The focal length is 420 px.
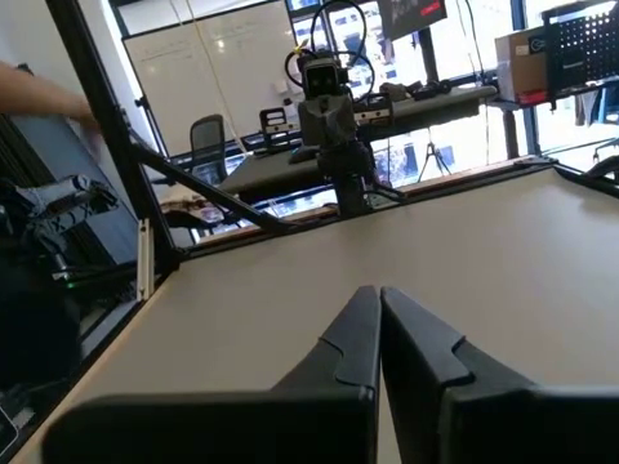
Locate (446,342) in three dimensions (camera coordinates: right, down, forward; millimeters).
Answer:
(24, 19, 72)

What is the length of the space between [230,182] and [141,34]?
8.918 feet

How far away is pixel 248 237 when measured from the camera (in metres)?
0.834

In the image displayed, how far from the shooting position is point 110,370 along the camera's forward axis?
51.8 cm

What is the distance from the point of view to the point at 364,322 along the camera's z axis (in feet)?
0.265

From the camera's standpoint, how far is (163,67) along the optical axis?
3.347 meters

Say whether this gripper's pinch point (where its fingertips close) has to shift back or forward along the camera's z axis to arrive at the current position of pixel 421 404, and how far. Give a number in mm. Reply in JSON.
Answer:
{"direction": "back", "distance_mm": 39}

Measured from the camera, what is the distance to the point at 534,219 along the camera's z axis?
0.565 metres

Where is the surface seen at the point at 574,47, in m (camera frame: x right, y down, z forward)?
(1.371, -0.960, 2.041)

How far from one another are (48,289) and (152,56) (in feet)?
9.714

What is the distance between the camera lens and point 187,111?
3.404 metres

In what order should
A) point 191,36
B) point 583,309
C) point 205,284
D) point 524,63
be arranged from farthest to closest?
point 191,36
point 524,63
point 205,284
point 583,309

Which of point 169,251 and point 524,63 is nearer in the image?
point 169,251

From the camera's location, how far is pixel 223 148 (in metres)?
3.115

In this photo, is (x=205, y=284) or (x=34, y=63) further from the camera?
(x=34, y=63)

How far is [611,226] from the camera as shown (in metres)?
0.487

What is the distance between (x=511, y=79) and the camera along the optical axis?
220.5 cm

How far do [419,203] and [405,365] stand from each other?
2.368 feet

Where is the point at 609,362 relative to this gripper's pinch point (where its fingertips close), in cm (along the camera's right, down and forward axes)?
(20.6, 8.0, 18.8)

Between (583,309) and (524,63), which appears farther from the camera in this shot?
(524,63)

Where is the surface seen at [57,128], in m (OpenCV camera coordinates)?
(-1.877, -0.777, 3.295)

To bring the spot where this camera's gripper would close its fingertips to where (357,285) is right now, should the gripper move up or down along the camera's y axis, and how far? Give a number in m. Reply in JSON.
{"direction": "down", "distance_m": 0.050}

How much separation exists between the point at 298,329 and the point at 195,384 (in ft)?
0.396

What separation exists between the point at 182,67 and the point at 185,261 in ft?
9.626

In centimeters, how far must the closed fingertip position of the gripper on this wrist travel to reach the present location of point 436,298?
36.8

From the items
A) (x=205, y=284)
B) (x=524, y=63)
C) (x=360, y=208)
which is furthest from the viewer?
(x=524, y=63)

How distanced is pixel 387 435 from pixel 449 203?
50.8cm
